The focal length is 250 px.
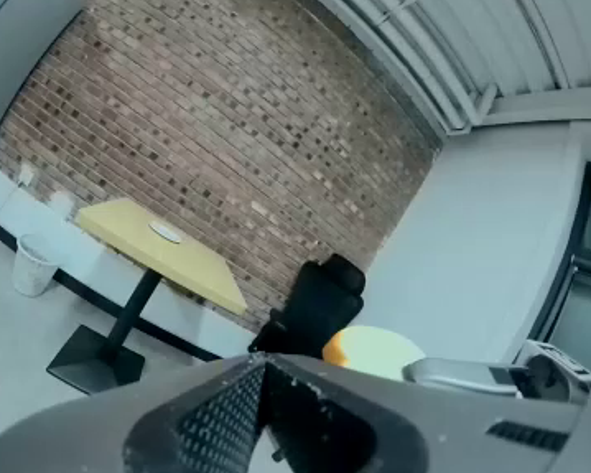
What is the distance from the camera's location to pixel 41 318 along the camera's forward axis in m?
0.849

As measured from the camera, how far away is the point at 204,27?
3.969 feet

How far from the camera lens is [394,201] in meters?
2.002

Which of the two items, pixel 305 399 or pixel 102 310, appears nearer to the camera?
pixel 305 399

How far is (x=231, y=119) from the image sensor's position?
1.403 meters

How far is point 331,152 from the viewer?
67.04 inches

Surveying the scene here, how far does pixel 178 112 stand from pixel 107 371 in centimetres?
146.3

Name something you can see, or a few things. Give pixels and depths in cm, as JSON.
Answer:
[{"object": "small plate", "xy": [167, 234], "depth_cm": 97.6}]

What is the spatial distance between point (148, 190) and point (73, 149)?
543mm

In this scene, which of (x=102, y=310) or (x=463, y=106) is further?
(x=463, y=106)

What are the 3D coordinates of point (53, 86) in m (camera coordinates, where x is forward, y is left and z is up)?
(0.934, 1.428, 0.909)

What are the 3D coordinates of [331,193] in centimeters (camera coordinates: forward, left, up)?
(176.5, -26.2, 30.5)

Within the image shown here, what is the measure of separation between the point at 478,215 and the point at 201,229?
1.826m

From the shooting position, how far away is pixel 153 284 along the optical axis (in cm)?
94.8

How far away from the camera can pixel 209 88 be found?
1314 millimetres

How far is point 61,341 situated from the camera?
84.9 centimetres

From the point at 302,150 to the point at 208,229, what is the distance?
810mm

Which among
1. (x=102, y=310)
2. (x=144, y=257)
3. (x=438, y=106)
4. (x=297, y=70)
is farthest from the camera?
(x=438, y=106)
